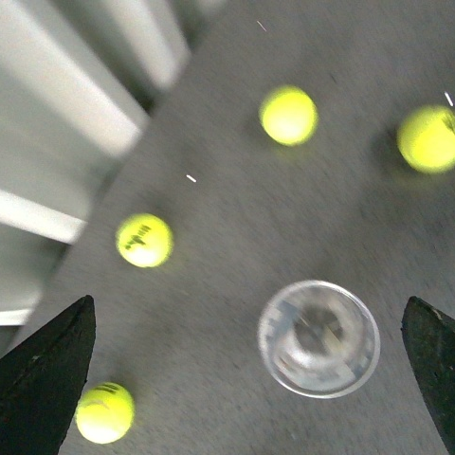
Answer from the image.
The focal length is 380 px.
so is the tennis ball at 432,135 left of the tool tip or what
No.
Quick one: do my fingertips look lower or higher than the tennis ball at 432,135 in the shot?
Lower.
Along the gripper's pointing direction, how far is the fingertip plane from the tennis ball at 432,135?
323 millimeters.
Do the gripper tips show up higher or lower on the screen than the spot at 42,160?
Lower.
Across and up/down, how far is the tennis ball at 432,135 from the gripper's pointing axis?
Right: 231 millimeters / down: 41 millimeters.
